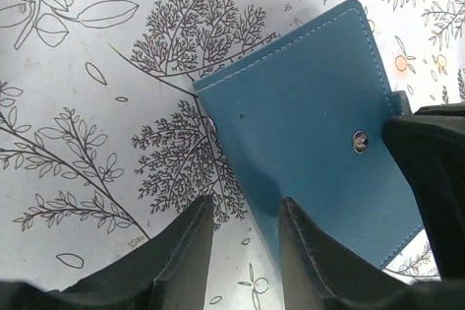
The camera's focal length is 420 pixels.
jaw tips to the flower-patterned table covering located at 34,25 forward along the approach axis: 0.028 metres
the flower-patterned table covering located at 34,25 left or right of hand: left
